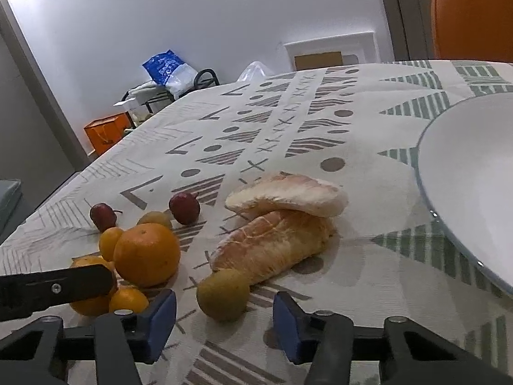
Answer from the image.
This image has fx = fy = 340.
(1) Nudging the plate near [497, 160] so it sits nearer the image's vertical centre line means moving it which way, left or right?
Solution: left
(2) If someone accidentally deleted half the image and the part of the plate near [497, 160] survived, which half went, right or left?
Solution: left
